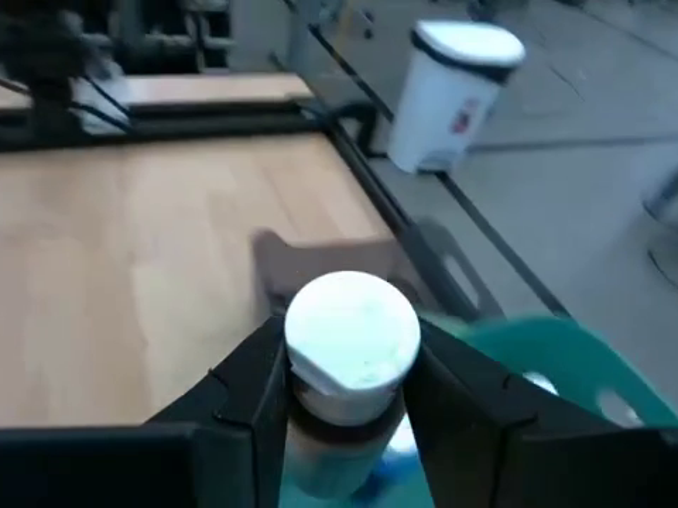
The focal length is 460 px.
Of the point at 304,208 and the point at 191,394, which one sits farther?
the point at 304,208

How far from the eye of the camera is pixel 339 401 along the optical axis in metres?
0.085

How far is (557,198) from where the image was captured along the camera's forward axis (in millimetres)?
2350

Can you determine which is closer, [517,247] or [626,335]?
[626,335]

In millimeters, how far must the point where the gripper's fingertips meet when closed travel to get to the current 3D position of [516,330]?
265

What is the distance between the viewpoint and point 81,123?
533mm

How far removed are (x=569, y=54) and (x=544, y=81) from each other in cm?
80.1

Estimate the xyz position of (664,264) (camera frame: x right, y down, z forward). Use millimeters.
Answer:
(1448, 48, 2153)

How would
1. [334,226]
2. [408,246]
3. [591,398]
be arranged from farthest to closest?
1. [334,226]
2. [408,246]
3. [591,398]

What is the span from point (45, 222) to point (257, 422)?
49.2cm

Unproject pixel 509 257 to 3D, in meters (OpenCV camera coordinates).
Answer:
(0.693, 0.015, 1.935)

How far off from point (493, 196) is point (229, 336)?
2.034 m

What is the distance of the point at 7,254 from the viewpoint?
1.350ft

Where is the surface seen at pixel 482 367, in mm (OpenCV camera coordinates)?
(24, 19, 78)

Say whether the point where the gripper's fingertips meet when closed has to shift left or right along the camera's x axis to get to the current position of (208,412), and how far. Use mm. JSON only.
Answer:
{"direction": "left", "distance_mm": 19}

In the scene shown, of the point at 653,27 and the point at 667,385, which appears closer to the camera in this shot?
the point at 667,385

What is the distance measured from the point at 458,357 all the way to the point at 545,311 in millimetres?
1850

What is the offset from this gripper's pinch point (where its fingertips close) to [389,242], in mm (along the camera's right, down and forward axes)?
(48, -31, 354)

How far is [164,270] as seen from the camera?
44.2 cm

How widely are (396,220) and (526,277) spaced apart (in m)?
1.489

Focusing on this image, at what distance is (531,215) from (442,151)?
515 millimetres

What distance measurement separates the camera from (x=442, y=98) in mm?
1920

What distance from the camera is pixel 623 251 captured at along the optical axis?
2.154m

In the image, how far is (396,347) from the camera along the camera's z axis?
8.5 cm

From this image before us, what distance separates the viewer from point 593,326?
176.7cm

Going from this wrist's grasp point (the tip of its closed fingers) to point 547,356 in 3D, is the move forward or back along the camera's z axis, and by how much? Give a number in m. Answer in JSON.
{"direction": "forward", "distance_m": 0.250}

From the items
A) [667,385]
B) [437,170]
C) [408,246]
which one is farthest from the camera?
[437,170]
